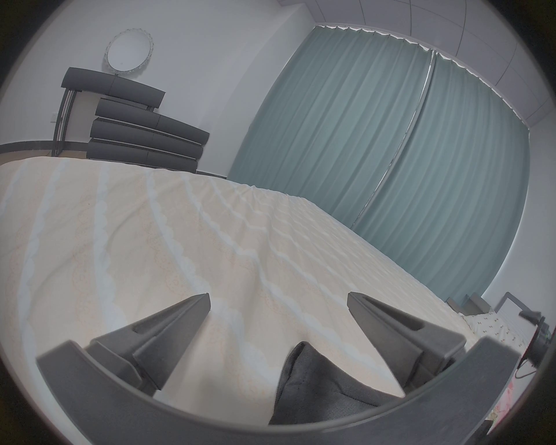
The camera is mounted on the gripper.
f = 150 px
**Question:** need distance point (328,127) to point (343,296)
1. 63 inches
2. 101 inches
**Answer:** 1

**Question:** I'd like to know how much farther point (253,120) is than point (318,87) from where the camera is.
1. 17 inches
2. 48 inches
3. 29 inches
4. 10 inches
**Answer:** 1

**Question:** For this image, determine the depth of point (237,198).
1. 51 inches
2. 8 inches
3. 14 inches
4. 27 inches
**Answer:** 3

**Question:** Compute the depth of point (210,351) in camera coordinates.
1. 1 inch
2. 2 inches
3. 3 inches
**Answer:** 3

